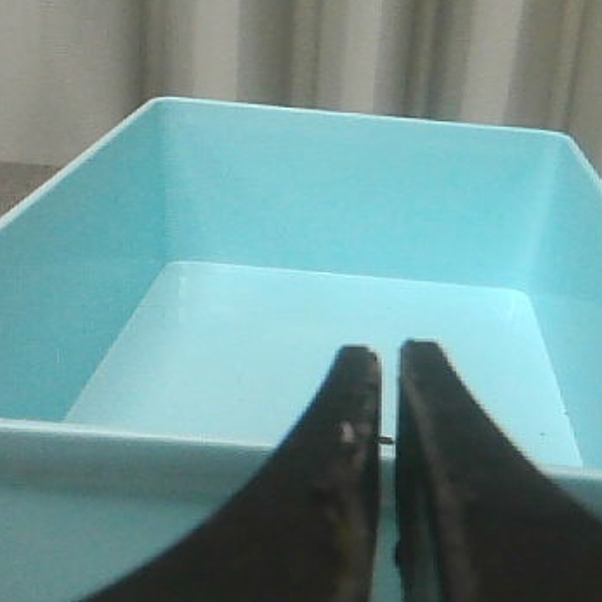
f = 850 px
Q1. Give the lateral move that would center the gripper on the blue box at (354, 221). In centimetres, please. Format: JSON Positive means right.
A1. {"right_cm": -1.4}

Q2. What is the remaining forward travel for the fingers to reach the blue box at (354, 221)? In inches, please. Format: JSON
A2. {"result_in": 14.6}

